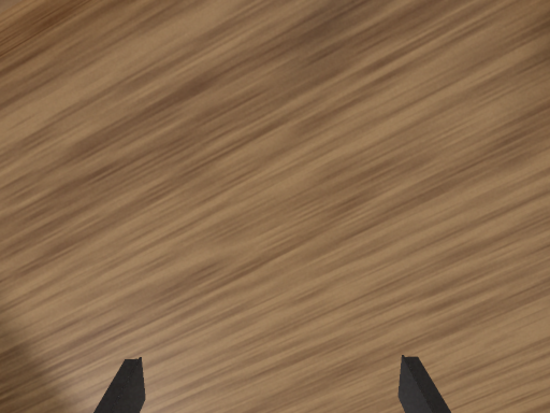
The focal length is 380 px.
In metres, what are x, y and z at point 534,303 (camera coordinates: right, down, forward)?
(0.111, 0.041, 0.160)

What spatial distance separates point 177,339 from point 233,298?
0.032 m

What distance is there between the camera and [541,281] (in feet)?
0.517

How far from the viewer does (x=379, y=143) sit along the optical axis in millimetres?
146

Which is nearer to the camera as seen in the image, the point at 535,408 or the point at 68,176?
the point at 68,176

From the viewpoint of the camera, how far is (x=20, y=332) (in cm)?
16.5

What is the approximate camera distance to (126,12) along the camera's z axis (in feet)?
0.446

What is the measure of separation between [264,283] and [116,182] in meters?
0.073

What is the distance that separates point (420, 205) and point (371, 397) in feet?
0.297

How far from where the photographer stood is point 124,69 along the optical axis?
140 mm

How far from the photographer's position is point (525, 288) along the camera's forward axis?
0.159 metres

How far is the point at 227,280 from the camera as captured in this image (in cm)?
15.9

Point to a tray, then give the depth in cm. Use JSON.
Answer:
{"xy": [274, 203], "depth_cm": 15.1}

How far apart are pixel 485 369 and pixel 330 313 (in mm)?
75

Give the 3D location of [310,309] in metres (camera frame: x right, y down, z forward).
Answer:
(0.015, 0.044, 0.161)

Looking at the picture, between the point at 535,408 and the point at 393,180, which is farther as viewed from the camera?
the point at 535,408

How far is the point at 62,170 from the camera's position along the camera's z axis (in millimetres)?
149

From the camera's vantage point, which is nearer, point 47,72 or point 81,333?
point 47,72
